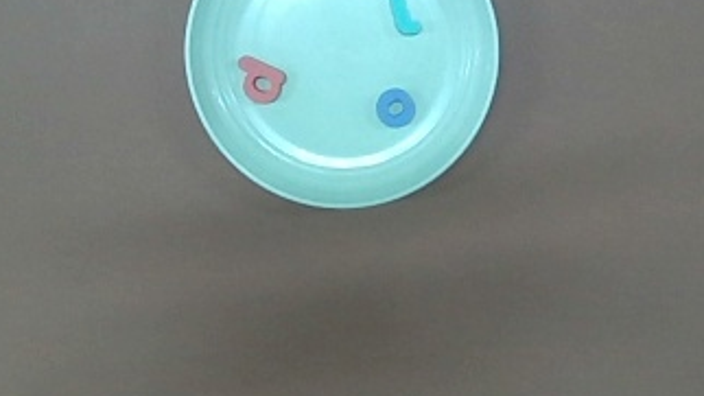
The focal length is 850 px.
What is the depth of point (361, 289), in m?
0.579
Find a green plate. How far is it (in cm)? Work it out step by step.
Pixel: (342, 44)
Edges: (186, 51), (497, 51)
Span in pixels = 497 − 186 = 311 px
Physical span ≈ 19.6 cm
Distance = focal length × physical span ÷ span in pixels = 850 × 19.6 ÷ 311 = 53.6 cm
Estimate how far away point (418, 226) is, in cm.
57.3
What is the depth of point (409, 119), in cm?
55.7
